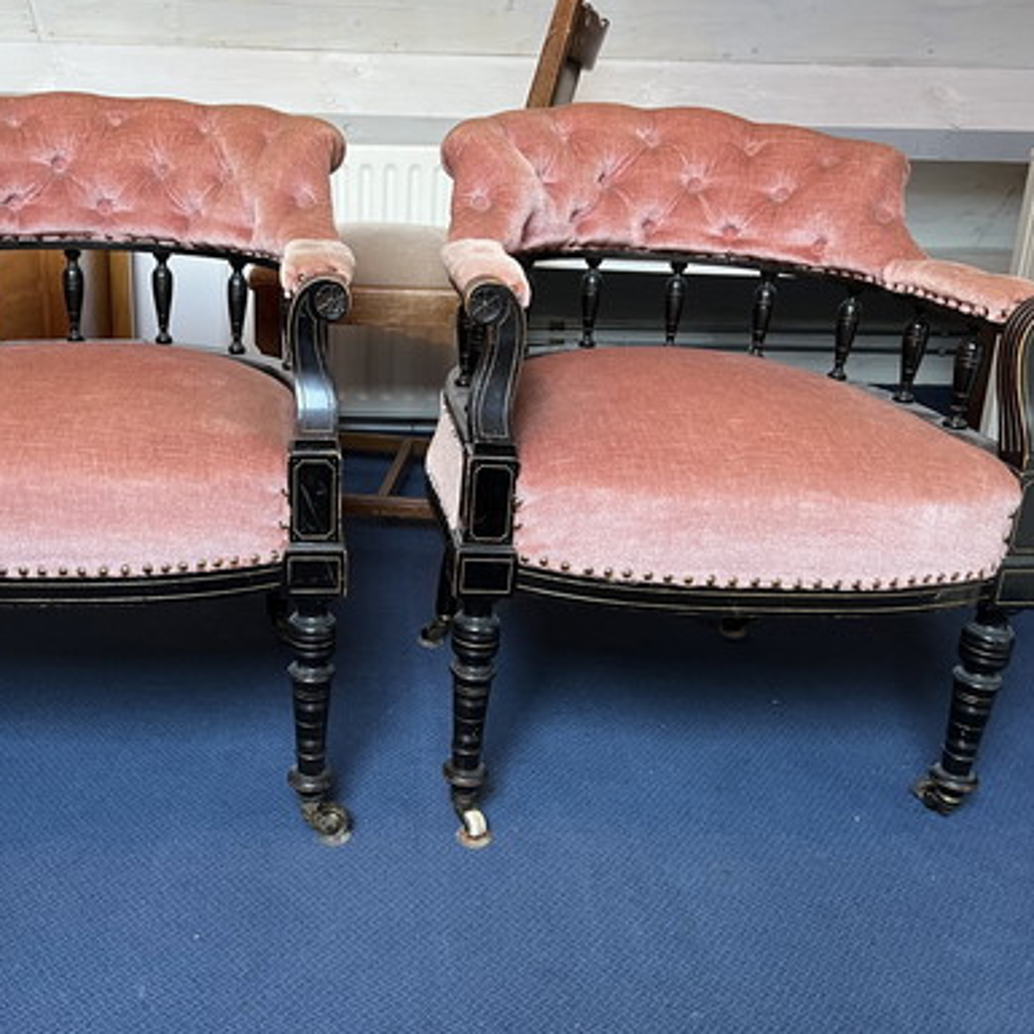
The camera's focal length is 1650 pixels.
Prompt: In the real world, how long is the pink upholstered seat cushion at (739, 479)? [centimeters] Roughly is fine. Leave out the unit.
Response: 53

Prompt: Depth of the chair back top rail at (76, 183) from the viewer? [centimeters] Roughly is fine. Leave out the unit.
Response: 183

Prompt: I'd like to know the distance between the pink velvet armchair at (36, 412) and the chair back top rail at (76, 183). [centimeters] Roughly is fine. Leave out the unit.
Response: 41

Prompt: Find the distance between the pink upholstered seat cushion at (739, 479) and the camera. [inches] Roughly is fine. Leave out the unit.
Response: 59

